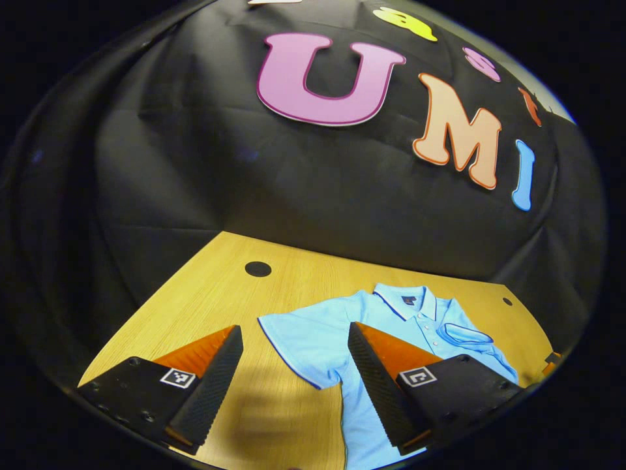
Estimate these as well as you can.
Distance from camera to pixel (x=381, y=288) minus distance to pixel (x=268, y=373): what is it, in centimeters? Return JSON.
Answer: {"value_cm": 22.5}
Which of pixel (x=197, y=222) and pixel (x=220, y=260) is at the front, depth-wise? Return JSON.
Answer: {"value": "pixel (x=220, y=260)"}
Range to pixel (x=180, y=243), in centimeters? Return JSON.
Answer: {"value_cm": 45.6}
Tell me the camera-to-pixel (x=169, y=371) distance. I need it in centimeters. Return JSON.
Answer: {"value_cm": 5.5}
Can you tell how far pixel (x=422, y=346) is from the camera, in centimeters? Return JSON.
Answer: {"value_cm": 26.7}
